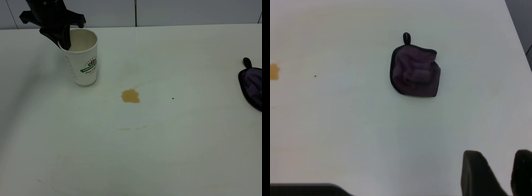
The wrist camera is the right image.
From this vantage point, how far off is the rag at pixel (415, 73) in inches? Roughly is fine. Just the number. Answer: 22
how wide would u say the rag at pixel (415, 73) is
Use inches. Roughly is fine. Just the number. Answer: 5
